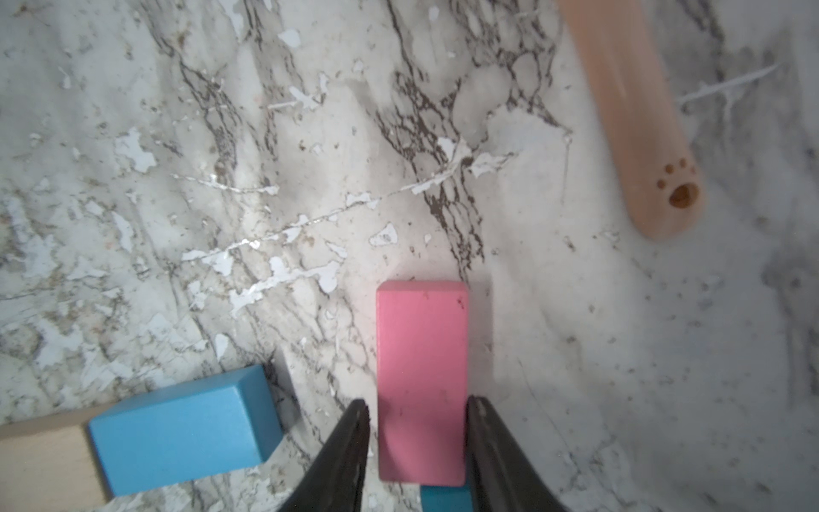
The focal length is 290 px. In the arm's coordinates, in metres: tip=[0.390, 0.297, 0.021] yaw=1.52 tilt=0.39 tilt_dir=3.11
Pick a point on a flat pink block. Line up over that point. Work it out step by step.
Flat pink block: at (421, 350)
Spot straight below the gripper: (413, 417)
Offset right in the picture: about 0.003 m
Offset up in the picture: about 0.023 m
Picture right, in the arm's axes = (cos(yaw), sin(yaw)) = (cos(1.52), sin(1.52)) = (0.051, 0.999)
Picture up, in the arm's axes = (-sin(yaw), cos(yaw)) = (-0.999, 0.051)
Move = offset right * picture right + offset up * picture up = 0.003 * (0.051, 0.999) + 0.023 * (-0.999, 0.051) = (-0.023, 0.004) m
New position = tip + move = (0.390, 0.297) + (-0.023, 0.004) = (0.367, 0.301) m
Distance to move = sqrt((-0.023)^2 + 0.004^2) = 0.023 m
Already lined up (within 0.02 m)? 0.023 >= 0.02, so no
